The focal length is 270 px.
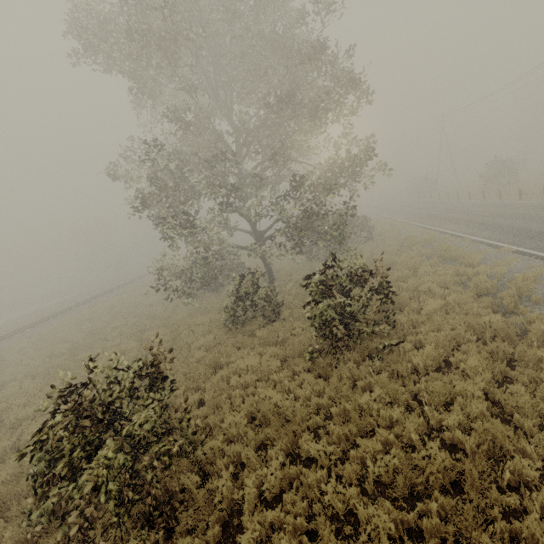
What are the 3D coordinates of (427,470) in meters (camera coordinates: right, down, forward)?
(2.44, 3.10, 4.25)

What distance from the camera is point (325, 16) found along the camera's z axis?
496 inches

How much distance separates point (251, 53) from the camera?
14.2 m

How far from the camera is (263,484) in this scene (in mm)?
5027

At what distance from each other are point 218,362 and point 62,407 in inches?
234

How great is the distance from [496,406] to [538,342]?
2.28 metres

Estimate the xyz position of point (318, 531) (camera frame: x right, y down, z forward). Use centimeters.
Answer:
(75, 420, 440)

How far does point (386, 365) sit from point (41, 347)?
21.9 meters

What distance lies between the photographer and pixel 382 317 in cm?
1034

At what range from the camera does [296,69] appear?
14398 mm

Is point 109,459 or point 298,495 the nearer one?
point 109,459

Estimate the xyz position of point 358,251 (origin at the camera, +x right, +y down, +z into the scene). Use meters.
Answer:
(6.66, -1.61, 20.98)

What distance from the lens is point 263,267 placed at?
25.5m

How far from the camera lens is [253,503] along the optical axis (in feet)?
16.3

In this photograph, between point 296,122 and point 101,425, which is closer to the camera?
point 101,425

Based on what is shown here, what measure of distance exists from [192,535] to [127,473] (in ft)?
4.79

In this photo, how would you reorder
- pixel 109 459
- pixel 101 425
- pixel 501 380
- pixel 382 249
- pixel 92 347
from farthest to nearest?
1. pixel 382 249
2. pixel 92 347
3. pixel 501 380
4. pixel 101 425
5. pixel 109 459

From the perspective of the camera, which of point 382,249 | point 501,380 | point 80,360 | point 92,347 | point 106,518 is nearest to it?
point 106,518

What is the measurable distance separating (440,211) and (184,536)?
101 feet

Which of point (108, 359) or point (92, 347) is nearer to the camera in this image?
point (108, 359)

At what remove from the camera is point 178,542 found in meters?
4.35

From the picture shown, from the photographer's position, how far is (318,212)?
12.8 meters

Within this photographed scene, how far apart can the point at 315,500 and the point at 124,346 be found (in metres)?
12.6
